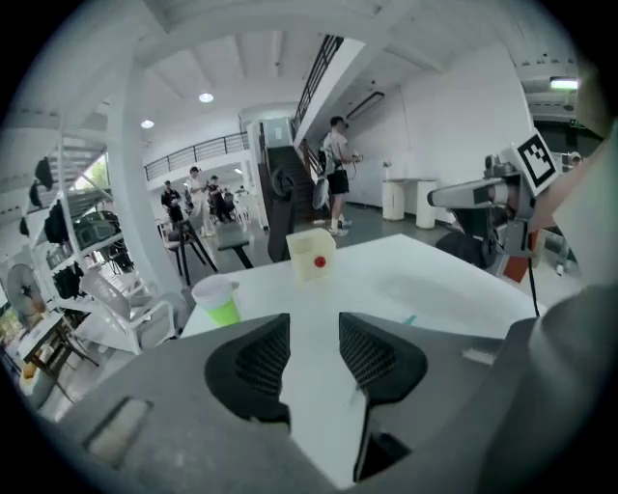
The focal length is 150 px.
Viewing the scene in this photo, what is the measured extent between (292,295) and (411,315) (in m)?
0.27

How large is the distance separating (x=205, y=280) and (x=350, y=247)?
47.3cm

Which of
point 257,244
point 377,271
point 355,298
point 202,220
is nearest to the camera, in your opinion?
point 355,298

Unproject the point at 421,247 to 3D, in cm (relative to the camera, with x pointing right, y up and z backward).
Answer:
(41.2, -1.9, -46.6)

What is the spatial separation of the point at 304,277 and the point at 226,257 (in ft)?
6.50

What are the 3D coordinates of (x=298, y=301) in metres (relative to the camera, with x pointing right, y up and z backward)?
(-0.028, -0.137, -0.321)

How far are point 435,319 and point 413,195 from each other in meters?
2.83

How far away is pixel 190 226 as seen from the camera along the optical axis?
45.79 inches

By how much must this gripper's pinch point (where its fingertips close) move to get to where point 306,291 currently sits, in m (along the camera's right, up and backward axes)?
(-0.019, -0.070, -0.241)

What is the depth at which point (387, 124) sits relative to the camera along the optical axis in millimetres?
2236

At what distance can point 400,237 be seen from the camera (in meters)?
0.57

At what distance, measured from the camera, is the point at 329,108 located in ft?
7.79

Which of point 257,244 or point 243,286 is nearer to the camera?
point 243,286

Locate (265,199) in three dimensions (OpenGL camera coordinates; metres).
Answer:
(-0.884, 0.835, -2.675)

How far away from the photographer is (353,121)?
3.01 metres

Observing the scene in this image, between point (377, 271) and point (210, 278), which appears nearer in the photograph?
point (210, 278)

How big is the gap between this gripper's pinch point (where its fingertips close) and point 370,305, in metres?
0.22

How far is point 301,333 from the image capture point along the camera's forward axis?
242 millimetres

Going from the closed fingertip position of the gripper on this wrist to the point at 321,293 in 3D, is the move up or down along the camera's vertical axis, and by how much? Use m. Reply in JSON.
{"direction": "down", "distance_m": 0.071}

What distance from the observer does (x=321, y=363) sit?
0.19 m

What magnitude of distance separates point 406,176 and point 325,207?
1.80m

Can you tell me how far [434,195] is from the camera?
0.557ft

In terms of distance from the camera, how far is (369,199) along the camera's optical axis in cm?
352.1

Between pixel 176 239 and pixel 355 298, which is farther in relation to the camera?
pixel 176 239

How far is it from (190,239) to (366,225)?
2.46 meters

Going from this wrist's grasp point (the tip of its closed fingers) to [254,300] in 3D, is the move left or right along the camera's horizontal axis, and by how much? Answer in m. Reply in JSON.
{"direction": "left", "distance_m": 0.149}

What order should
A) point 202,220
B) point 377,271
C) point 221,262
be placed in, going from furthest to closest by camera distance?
point 221,262 > point 202,220 > point 377,271
